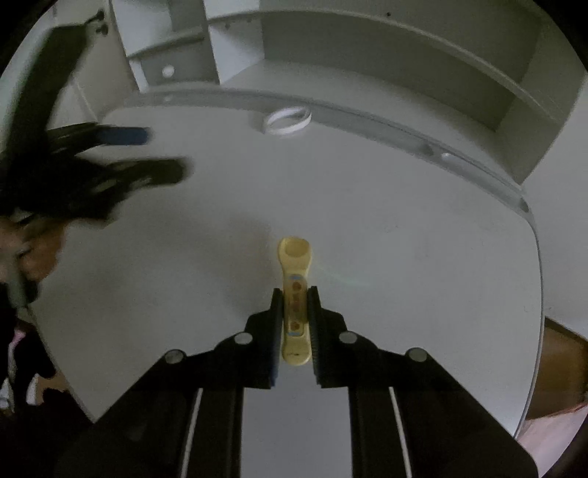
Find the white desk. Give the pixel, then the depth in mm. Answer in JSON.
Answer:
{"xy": [423, 257], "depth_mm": 147}

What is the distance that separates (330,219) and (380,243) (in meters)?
0.040

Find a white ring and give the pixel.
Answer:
[287, 120]

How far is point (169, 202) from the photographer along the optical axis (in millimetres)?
169

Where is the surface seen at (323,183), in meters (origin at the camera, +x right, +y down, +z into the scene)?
(0.021, -0.046, 0.176)

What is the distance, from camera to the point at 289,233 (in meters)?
0.156

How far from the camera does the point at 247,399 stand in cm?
10.7

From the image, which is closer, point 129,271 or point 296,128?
point 129,271

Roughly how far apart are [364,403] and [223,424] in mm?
38

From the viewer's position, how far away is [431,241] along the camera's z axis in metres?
0.154

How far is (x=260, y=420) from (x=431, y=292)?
139 millimetres

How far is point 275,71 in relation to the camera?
287 mm

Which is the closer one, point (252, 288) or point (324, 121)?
point (252, 288)

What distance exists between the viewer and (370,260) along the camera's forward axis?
147mm

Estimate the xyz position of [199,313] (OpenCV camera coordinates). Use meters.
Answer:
(-0.062, 0.046, 0.130)

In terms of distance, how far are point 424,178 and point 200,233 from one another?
7.87 inches

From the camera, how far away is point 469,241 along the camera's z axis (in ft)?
0.503

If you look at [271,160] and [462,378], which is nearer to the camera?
[462,378]

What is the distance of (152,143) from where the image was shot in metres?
0.211
